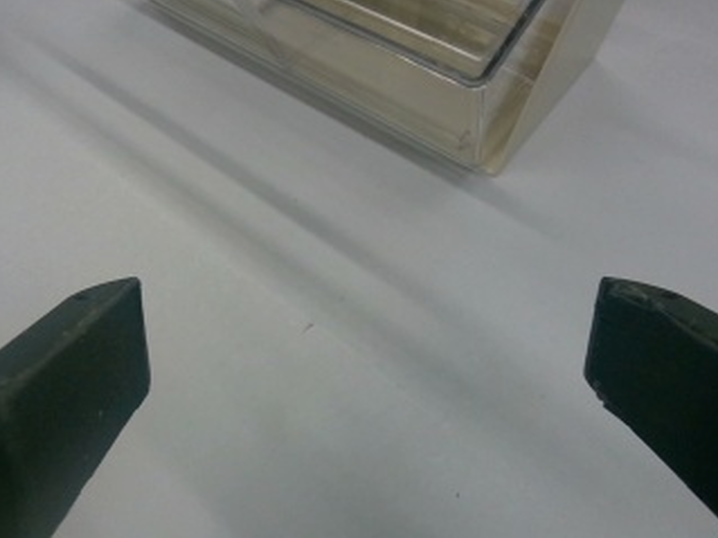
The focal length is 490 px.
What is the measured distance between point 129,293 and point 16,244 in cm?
17.3

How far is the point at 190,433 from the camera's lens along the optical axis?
17.1cm

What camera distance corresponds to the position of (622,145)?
0.863 ft

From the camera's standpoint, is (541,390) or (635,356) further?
(541,390)

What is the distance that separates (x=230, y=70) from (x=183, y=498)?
9.00 inches

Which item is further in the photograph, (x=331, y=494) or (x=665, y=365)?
(x=331, y=494)

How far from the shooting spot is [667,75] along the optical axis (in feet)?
0.971

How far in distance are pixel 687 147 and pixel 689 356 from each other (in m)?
0.237

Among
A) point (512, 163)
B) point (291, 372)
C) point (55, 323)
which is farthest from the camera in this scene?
point (512, 163)

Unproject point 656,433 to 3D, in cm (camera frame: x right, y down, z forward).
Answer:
(4.8, 2.6, 8.2)

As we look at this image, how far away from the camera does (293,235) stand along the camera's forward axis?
0.722 feet

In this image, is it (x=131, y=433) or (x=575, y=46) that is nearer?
(x=131, y=433)

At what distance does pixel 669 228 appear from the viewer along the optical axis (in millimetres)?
234

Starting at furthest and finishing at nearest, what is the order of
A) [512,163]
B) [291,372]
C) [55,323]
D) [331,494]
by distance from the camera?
[512,163], [291,372], [331,494], [55,323]

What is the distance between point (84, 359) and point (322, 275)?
0.143 metres

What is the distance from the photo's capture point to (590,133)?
0.267 m

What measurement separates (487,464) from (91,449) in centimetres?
13.7

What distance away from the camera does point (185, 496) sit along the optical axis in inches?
6.31

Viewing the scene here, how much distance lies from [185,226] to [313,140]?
80 mm

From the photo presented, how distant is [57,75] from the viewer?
274 mm

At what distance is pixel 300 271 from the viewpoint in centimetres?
21.0

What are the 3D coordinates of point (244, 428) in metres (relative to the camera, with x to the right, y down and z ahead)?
(-0.042, 0.057, 0.173)

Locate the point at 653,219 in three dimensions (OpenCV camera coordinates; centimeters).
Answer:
(13.7, -2.3, 23.7)
